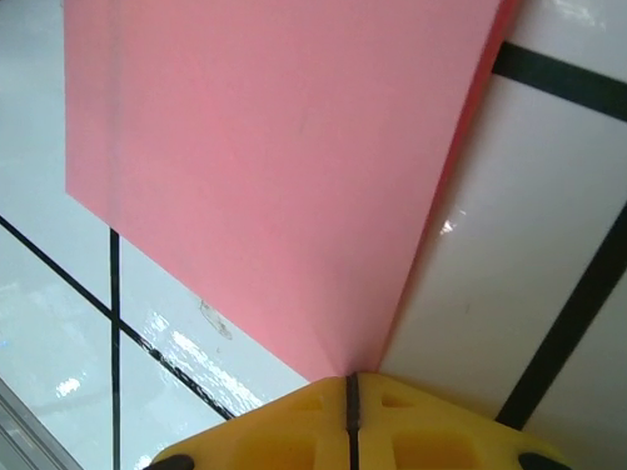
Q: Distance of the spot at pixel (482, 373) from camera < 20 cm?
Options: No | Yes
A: Yes
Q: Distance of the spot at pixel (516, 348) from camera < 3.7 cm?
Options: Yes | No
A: No
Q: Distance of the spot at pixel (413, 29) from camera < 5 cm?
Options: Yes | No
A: No
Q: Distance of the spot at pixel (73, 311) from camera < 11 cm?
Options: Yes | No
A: No
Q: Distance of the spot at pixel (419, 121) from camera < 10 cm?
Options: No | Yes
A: Yes
